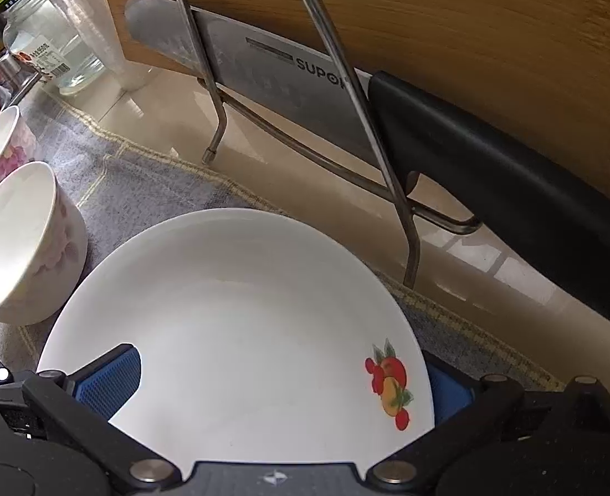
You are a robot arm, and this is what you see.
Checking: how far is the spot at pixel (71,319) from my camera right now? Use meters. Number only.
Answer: 0.176
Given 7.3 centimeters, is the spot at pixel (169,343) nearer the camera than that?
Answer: no
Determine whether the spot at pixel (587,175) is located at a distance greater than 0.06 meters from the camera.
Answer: yes
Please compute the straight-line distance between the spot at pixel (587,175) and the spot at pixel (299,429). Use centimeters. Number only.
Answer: 13.0
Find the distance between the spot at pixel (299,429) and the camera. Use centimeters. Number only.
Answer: 14.7
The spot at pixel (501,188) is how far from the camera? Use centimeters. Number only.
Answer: 9.5
